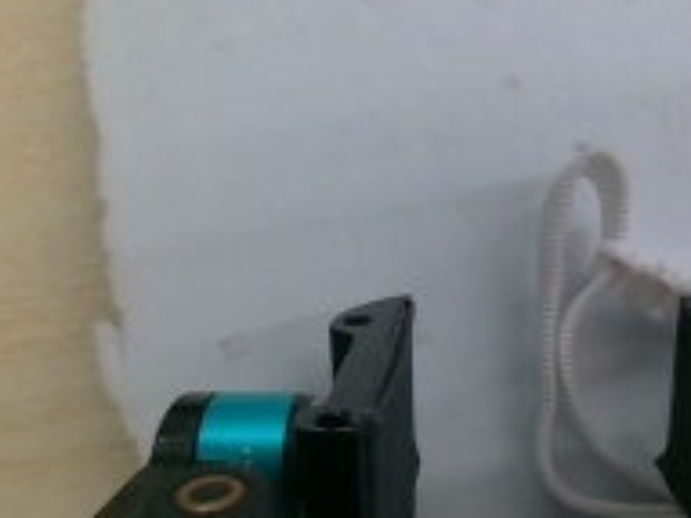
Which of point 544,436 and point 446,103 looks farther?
point 446,103

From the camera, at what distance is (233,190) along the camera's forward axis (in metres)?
0.132

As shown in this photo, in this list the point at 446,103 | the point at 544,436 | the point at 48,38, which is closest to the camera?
the point at 544,436

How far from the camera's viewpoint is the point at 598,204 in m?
0.116

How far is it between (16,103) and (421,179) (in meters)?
0.081

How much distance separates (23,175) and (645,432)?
0.118 m

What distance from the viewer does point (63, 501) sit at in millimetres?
134

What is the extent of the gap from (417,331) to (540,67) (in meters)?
0.049

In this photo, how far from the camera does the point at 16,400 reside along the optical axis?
14.1 centimetres

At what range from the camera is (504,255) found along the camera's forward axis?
12.0cm

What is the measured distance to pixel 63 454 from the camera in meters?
0.136

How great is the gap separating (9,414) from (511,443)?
0.085 meters

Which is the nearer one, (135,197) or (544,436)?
(544,436)

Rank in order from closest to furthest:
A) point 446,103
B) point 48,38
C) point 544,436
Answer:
point 544,436, point 446,103, point 48,38

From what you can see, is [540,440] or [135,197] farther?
[135,197]

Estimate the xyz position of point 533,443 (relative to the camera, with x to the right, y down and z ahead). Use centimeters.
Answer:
(2.8, 2.7, 11.1)

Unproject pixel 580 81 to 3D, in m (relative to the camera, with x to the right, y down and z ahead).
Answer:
(0.039, -0.029, 0.127)

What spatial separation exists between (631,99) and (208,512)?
9.5 cm

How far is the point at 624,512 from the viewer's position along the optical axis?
10.3cm

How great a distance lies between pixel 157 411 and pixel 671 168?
0.088 m

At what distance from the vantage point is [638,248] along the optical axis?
0.115m

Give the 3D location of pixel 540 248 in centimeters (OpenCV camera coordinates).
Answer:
(2.9, -0.2, 11.4)

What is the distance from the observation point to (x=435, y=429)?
11.4cm
